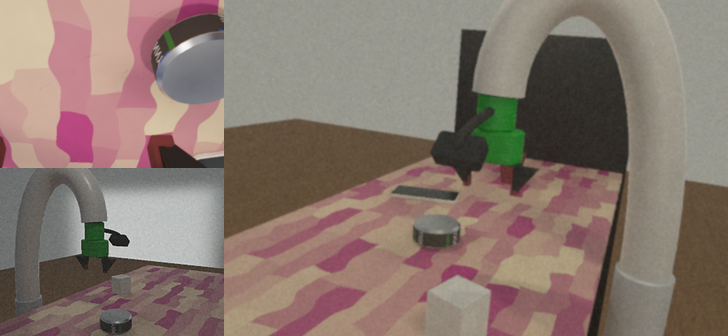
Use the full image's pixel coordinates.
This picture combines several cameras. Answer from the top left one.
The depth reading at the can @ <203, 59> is 22.6 centimetres.
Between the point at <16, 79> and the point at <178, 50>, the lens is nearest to the point at <178, 50>.
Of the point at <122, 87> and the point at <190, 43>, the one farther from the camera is the point at <122, 87>.
